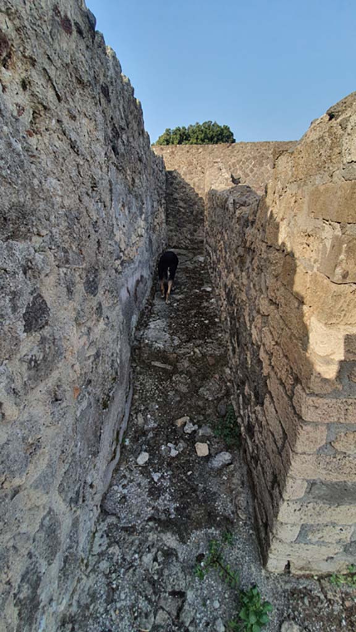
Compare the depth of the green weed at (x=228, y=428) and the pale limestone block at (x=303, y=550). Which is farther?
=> the green weed
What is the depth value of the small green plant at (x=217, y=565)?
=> 140.7 cm
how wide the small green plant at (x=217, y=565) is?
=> 13.6 cm
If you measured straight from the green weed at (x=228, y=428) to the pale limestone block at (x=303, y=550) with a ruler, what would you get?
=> 70.4 cm
